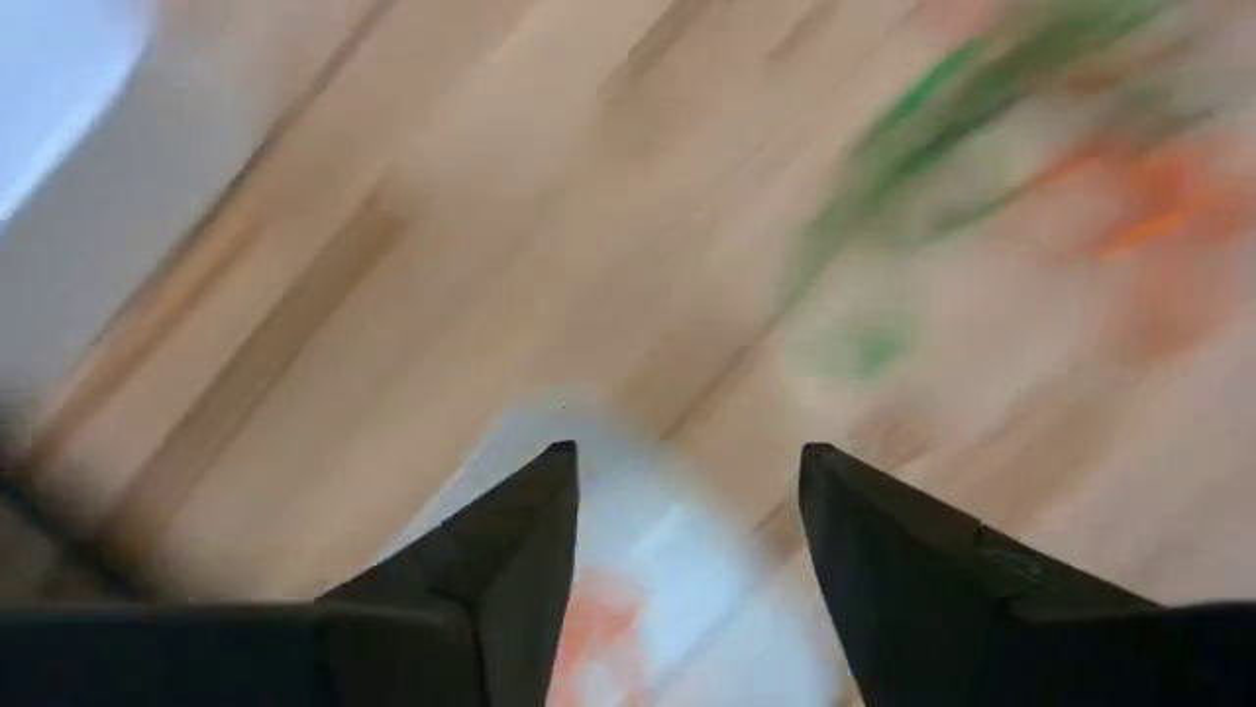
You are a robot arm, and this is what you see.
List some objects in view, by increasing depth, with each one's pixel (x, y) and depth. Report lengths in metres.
white object: [124, 122], 0.275 m
white object: [709, 623], 0.282 m

